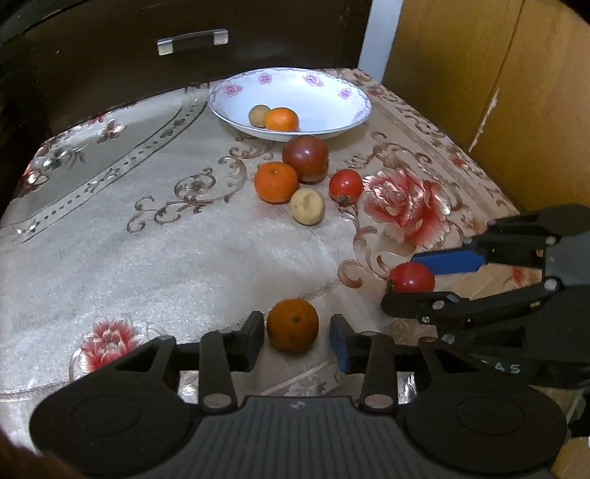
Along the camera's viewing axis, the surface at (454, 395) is 5.6 cm out.
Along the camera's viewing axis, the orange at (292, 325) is 14.1 cm out.
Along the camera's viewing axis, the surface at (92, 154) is 24.1 cm out.
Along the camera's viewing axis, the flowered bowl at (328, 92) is 31.7 cm out.
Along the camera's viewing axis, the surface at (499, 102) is 49.5 cm out.
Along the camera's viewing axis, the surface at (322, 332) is 17.0 cm out.
